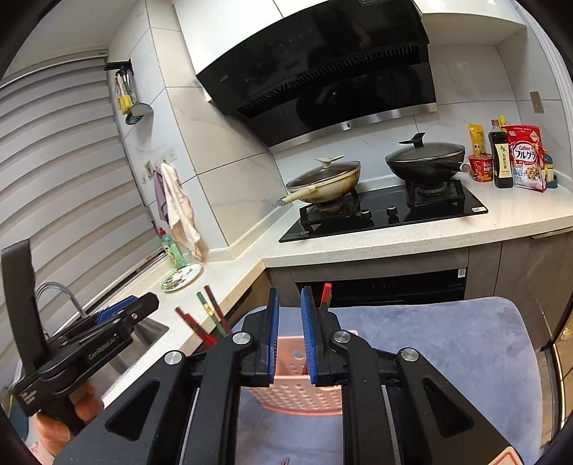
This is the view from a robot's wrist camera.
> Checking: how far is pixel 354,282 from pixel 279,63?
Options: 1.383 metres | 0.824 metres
0.824 metres
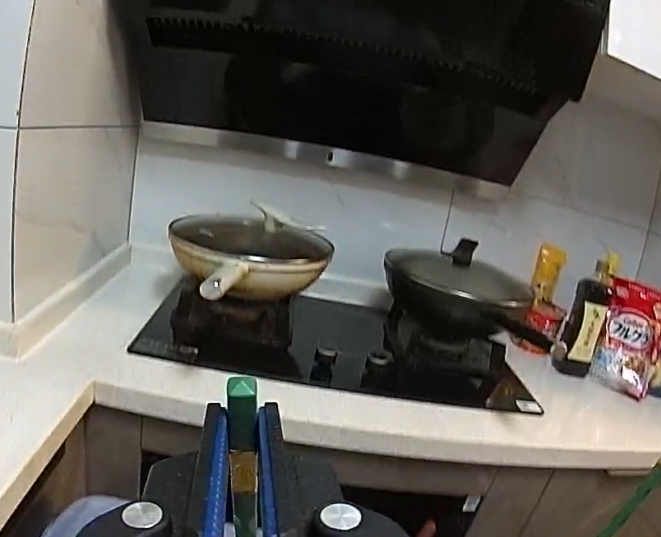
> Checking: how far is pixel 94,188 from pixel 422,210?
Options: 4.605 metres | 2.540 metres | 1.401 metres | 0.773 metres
0.773 metres
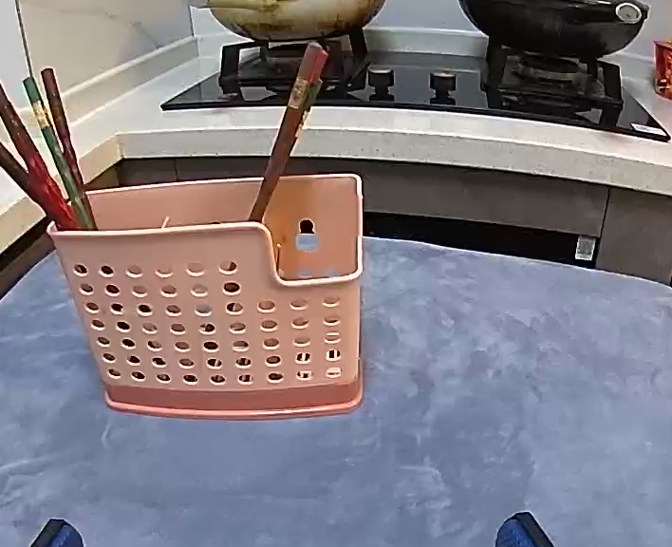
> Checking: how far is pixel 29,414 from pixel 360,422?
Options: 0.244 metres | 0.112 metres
0.244 metres
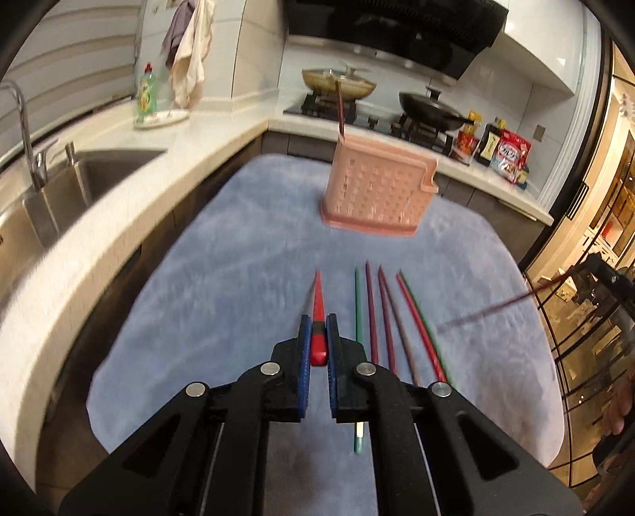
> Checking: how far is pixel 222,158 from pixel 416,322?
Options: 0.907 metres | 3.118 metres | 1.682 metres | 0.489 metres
0.489 metres
